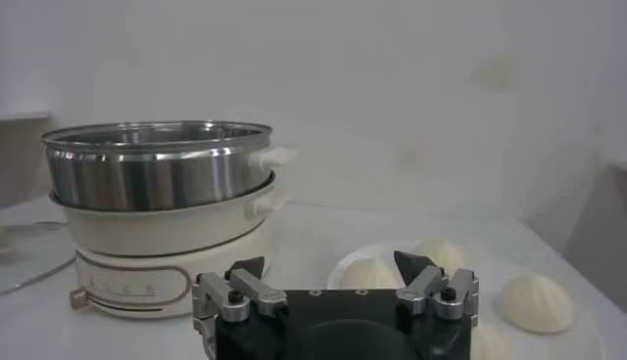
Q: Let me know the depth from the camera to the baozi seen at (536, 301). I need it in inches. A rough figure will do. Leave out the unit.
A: 16
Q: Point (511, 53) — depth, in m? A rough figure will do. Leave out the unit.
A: 0.64
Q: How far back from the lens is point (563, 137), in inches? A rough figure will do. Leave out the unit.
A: 26
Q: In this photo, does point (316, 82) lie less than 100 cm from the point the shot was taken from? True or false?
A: True.
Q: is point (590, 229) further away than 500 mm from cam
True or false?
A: True.
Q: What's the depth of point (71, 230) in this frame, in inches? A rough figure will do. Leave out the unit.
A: 15
